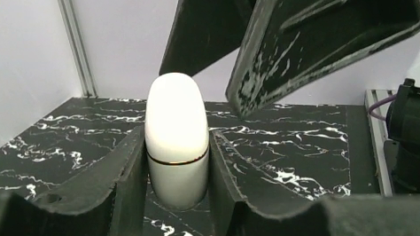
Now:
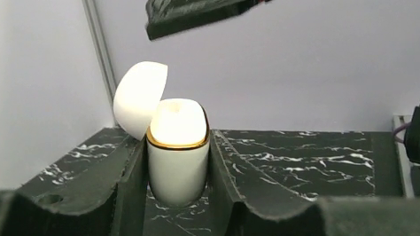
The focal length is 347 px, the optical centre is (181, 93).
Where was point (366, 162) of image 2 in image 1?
[341, 136]
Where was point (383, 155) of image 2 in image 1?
[356, 129]
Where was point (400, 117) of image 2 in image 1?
[373, 91]
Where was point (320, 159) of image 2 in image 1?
[296, 132]
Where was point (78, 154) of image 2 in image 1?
[44, 126]
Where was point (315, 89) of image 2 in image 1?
hidden
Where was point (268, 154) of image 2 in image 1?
[244, 127]
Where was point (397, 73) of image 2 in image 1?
hidden
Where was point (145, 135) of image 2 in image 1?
moved
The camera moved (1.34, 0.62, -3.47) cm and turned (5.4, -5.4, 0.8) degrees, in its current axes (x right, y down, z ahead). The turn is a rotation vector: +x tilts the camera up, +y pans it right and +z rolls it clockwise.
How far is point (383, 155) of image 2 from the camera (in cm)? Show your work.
Match in image 1: (356, 129)
Lens distortion: small
Corrected for the turn = (356, 129) rotated by (-5.4, 5.4, -0.8) degrees = (403, 163)
Shift in x = 403 − 383 = 20 px
Pixels from centre = 403 − 181 = 222 px
Depth = (focal length × move right − pixels from centre × move ahead) ÷ shift = (347 × 1.34 − 222 × (-3.47)) ÷ 20 = (464.98 − (-770.34)) ÷ 20 = 1235.32 ÷ 20 = 61.8 cm
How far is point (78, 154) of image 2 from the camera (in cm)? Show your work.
Match in image 1: (44, 126)
Lens distortion: small
Corrected for the turn = (44, 126) rotated by (-5.4, 5.4, -0.8) degrees = (80, 159)
Shift in y = 159 − 154 = 5 px, too small to triangulate
Depth by eye ≈ 88.1 cm
